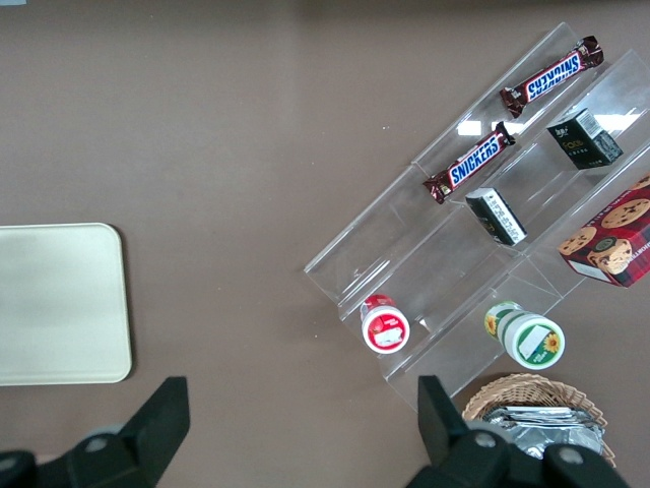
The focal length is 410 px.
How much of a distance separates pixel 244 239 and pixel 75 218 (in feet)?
0.854

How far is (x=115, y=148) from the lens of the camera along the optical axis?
611 millimetres

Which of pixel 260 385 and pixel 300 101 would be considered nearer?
pixel 300 101

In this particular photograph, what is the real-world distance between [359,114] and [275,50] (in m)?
0.152

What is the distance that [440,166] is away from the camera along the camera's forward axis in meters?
0.602

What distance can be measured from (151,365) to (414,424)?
17.00 inches

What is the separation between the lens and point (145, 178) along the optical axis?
0.615 metres

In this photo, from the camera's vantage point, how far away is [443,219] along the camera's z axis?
60.8 centimetres

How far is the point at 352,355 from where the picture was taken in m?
0.638

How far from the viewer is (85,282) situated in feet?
2.072

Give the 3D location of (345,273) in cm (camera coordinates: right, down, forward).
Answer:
(2.3, 5.1, 62.6)

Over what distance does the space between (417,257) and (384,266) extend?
0.053 meters

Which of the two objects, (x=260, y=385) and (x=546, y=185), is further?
(x=260, y=385)

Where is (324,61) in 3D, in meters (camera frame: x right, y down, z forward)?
(-0.010, -0.263, 0.593)

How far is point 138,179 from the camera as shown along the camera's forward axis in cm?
61.6

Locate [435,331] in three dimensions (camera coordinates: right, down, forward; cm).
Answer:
(15.3, 13.4, 59.2)

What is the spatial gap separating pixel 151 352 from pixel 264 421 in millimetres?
211

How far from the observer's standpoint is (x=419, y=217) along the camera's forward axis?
61.2 centimetres

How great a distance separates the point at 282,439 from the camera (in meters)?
0.656

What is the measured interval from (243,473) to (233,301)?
0.288 m
